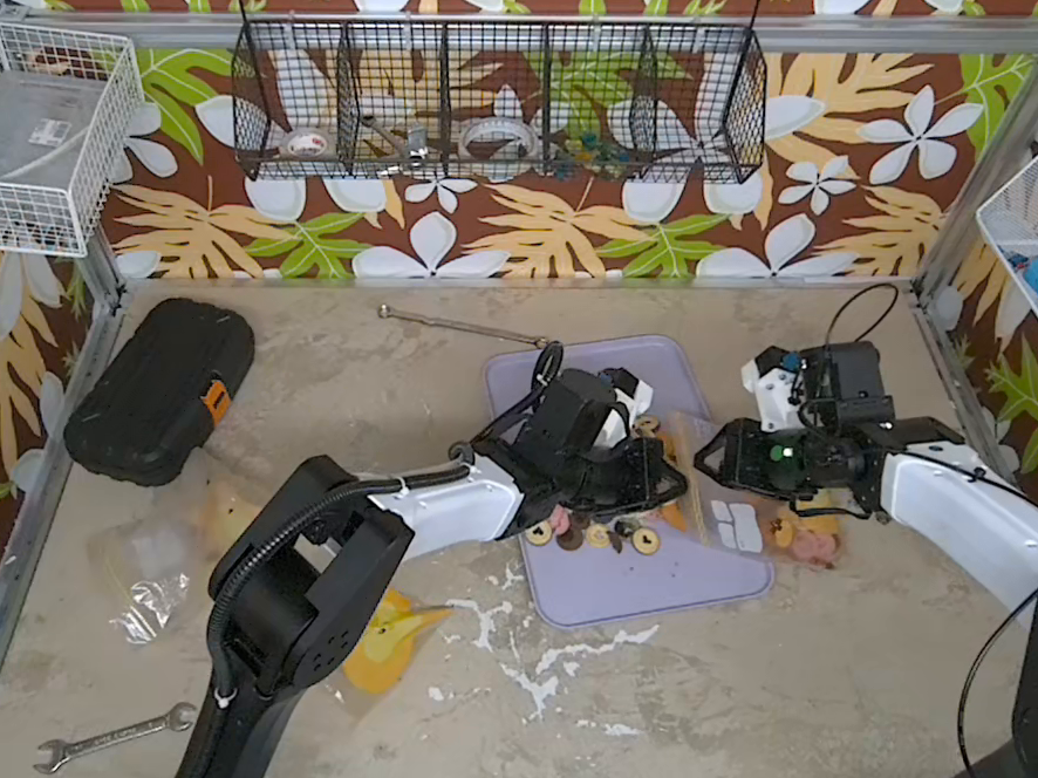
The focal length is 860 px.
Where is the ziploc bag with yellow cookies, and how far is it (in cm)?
(134, 559), 92.6 cm
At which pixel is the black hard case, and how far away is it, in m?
(170, 382), 1.038 m
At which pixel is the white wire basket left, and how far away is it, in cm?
(11, 137), 87.0 cm
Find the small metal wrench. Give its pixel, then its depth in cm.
(63, 749), 82.7 cm
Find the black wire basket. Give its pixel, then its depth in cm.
(621, 86), 98.8 cm
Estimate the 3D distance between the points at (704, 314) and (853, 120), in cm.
30.9
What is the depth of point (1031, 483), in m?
1.058
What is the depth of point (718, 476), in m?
0.843
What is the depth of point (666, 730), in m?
0.849
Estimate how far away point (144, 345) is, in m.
1.084
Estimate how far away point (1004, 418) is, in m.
1.109
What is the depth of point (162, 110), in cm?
105.3
